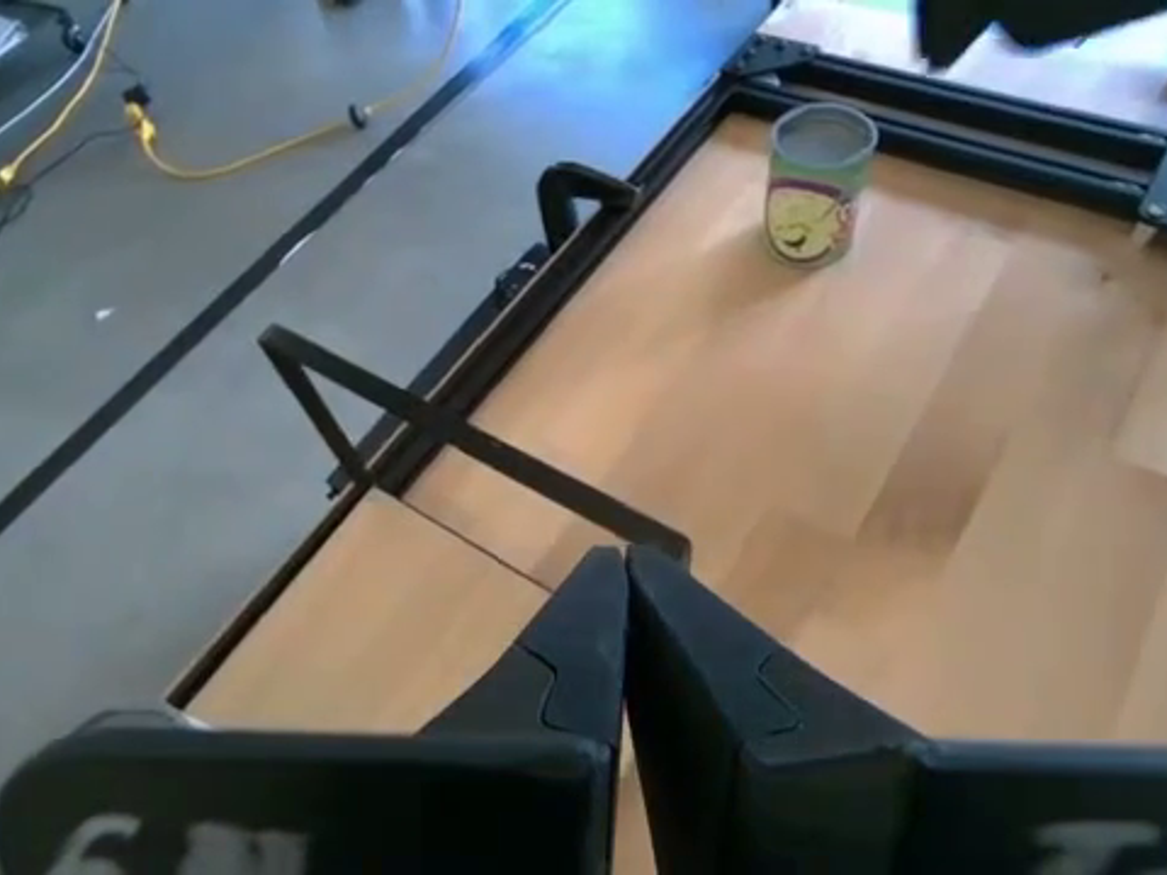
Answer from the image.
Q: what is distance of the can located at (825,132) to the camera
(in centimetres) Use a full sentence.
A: The depth of the can located at (825,132) is 50.8 centimetres.
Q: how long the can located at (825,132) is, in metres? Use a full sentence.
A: The true length of the can located at (825,132), not its pixel size, is 0.105 metres.
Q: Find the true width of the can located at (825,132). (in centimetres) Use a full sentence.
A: Side to side, the width of the can located at (825,132) is about 5.6 centimetres.
